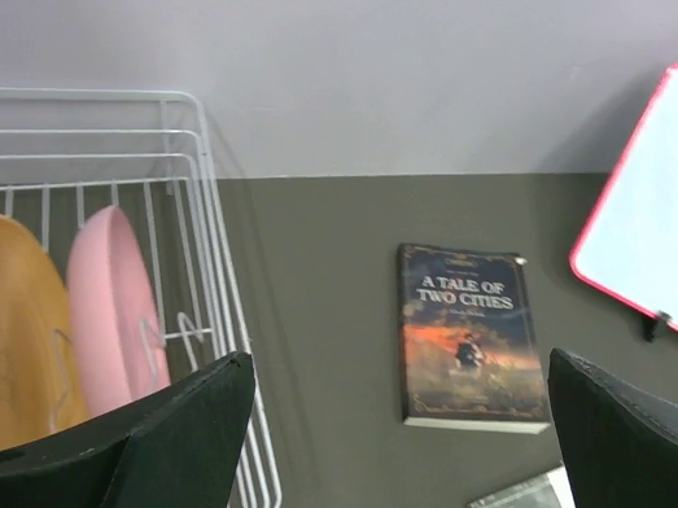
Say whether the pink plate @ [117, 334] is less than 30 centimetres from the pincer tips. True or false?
True.
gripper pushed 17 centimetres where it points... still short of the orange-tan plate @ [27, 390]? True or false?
False.
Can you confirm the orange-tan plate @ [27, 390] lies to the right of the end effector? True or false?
False.
